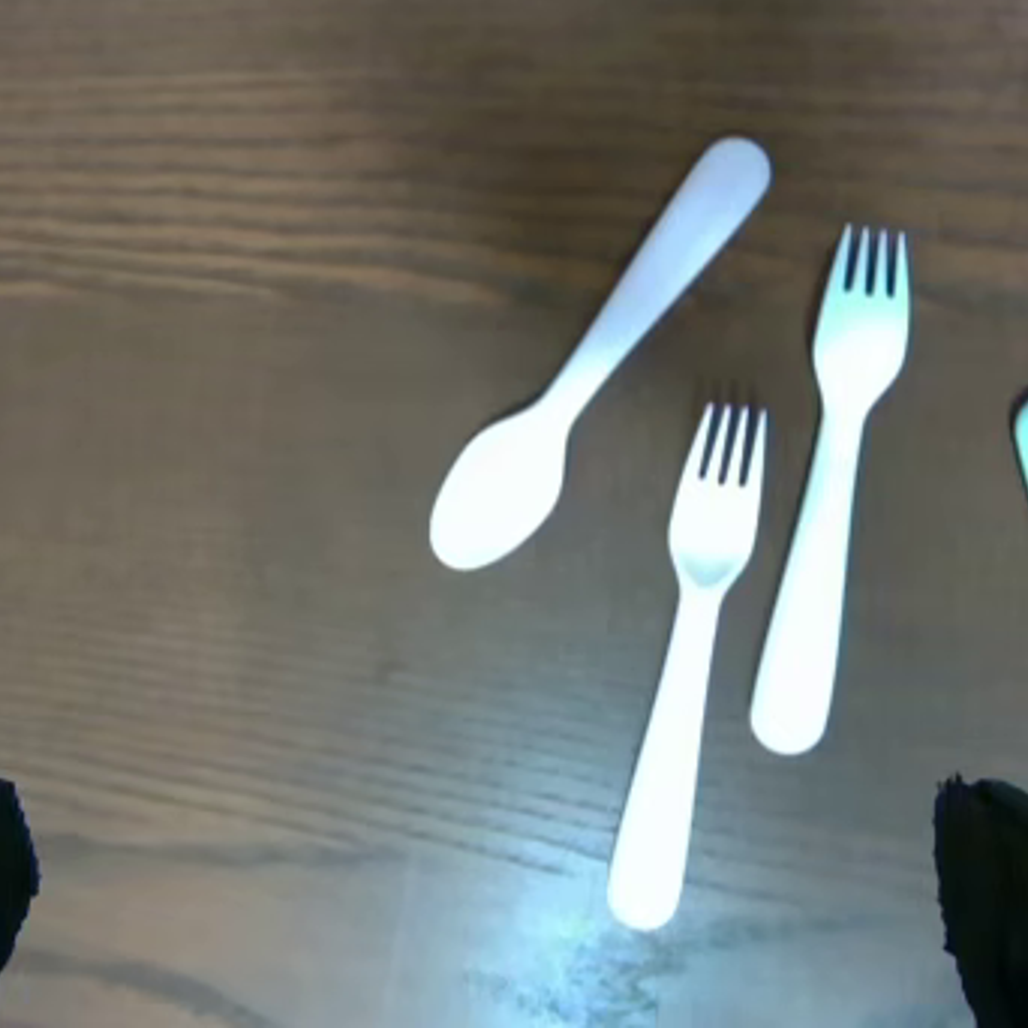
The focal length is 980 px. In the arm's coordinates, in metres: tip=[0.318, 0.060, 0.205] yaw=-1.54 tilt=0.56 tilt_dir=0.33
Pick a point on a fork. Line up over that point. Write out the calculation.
Fork: at (719, 488)
Spot straight below the gripper: (586, 648)
Offset right in the image ≈ 0.041 m
Offset up in the image ≈ 0.050 m
Image right, in the arm's axes = (cos(yaw), sin(yaw)) = (cos(-1.54), sin(-1.54)) = (0.031, -1.000)
Image up, in the arm's axes = (-sin(yaw), cos(yaw)) = (1.000, 0.031)
Move = offset right · image right + offset up · image up = 0.041 · (0.031, -1.000) + 0.050 · (1.000, 0.031) = (0.051, -0.039) m
Target = tip + move = (0.318, 0.060) + (0.051, -0.039) = (0.369, 0.021) m
Distance to move = √(0.051² + (-0.039)²) = 0.064 m
Lined up to begin with (within 0.02 m)? 0.064 ≥ 0.02, so no
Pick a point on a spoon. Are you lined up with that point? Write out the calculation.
Spoon: at (500, 491)
Spot straight below the gripper: (586, 648)
Offset right in the image ≈ -0.028 m
Offset up in the image ≈ 0.049 m
Image right, in the arm's axes = (cos(yaw), sin(yaw)) = (cos(-1.54), sin(-1.54)) = (0.031, -1.000)
Image up, in the arm's axes = (-sin(yaw), cos(yaw)) = (1.000, 0.031)
Move = offset right · image right + offset up · image up = -0.028 · (0.031, -1.000) + 0.049 · (1.000, 0.031) = (0.048, 0.030) m
Target = tip + move = (0.318, 0.060) + (0.048, 0.030) = (0.366, 0.090) m
Distance to move = √(0.048² + 0.030²) = 0.057 m
Lined up (within 0.02 m)? 0.057 ≥ 0.02, so no
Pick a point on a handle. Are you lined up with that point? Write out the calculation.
Handle: at (653, 834)
Spot straight below the gripper: (586, 648)
Offset right in the image ≈ 0.020 m
Offset up in the image ≈ -0.057 m
Image right, in the arm's axes = (cos(yaw), sin(yaw)) = (cos(-1.54), sin(-1.54)) = (0.031, -1.000)
Image up, in the arm's axes = (-sin(yaw), cos(yaw)) = (1.000, 0.031)
Move = offset right · image right + offset up · image up = 0.020 · (0.031, -1.000) + (-0.057) · (1.000, 0.031) = (-0.056, -0.022) m
Target = tip + move = (0.318, 0.060) + (-0.056, -0.022) = (0.262, 0.038) m
Distance to move = √((-0.056)² + (-0.022)²) = 0.060 m
Lined up (within 0.02 m)? 0.060 ≥ 0.02, so no
